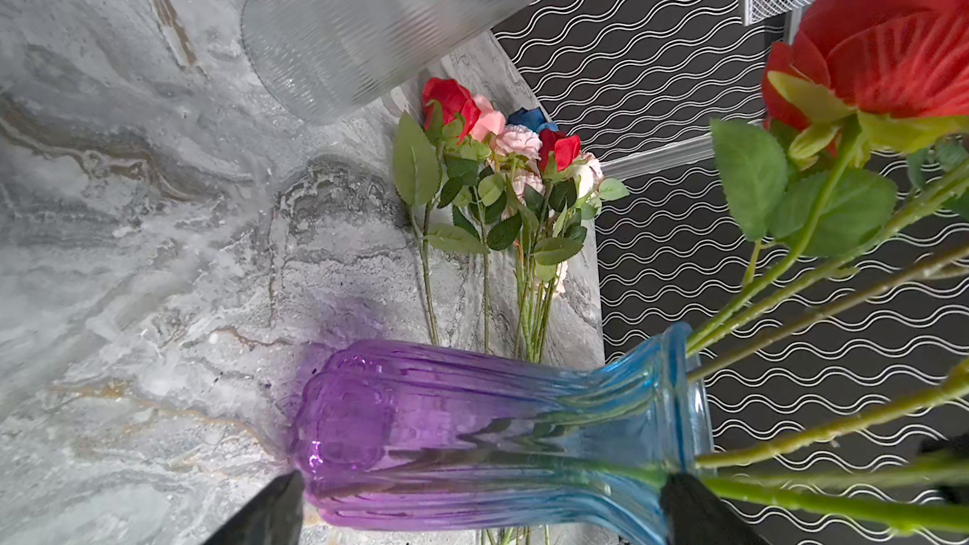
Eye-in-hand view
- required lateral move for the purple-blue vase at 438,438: left
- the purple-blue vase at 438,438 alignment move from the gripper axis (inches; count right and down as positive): (-1, 3)
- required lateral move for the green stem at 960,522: right
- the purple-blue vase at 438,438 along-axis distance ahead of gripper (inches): 3
